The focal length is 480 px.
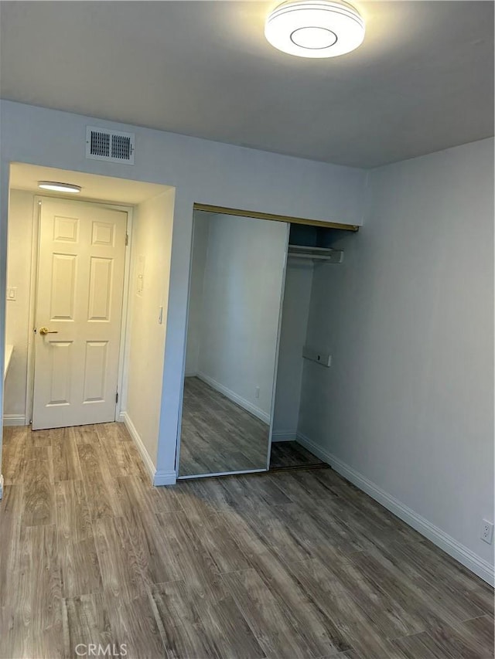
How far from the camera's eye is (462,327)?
2.89 meters

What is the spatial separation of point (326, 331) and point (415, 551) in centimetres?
191

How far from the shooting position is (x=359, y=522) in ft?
10.5

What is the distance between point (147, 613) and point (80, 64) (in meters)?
2.51

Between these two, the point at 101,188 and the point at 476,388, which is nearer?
the point at 476,388

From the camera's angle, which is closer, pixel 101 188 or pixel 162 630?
pixel 162 630

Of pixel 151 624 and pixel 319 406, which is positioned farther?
pixel 319 406

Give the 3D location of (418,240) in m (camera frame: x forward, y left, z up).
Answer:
(3.26, -1.15, 0.60)

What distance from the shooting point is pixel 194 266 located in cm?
346

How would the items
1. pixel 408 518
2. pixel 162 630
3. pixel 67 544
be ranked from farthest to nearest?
pixel 408 518 > pixel 67 544 > pixel 162 630

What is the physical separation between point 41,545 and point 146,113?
2.51 meters

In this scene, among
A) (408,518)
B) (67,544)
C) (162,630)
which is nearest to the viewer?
(162,630)

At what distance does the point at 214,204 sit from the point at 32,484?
2.31 metres

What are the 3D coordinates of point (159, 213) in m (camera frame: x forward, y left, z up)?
(3.64, 0.66, 0.87)

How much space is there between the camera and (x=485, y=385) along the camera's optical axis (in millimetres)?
2717

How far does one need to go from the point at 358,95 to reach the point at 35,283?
316 centimetres

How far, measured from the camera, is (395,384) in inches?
134

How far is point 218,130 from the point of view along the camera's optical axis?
3.03 m

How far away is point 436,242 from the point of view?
3.10m

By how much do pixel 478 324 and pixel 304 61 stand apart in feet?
5.67

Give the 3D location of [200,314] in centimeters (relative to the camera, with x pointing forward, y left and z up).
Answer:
(354, 34, 11)

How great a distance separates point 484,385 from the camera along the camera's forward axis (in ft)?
8.93

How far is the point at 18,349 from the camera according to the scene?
4312 mm
